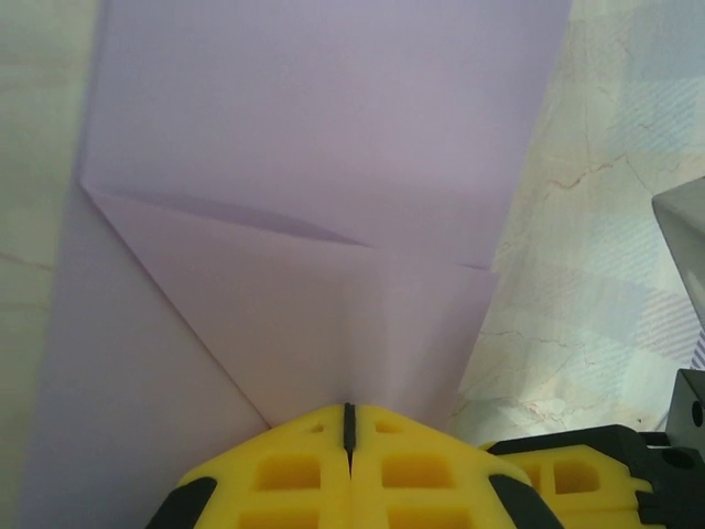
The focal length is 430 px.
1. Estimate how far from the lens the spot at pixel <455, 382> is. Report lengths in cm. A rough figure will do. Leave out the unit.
13
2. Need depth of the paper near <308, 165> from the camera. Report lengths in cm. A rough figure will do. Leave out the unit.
7
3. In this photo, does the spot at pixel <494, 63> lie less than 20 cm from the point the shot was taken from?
yes
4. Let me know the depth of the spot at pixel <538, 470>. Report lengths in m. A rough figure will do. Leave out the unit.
0.11
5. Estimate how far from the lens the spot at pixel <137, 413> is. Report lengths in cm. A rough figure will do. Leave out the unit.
6
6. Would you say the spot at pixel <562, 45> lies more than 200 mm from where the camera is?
no
